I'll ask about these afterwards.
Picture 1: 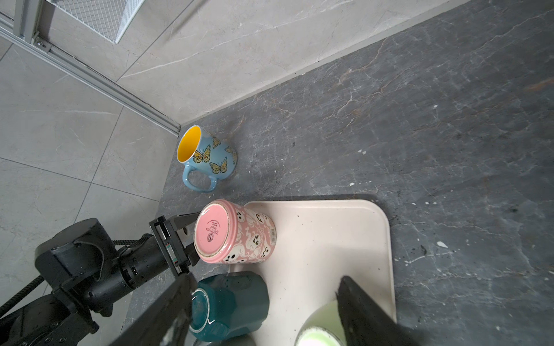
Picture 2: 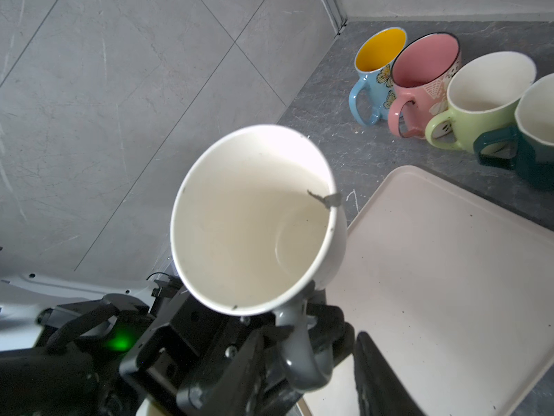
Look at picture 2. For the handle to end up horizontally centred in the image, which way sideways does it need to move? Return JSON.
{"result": "left"}
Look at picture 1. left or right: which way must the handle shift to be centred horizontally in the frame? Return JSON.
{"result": "right"}
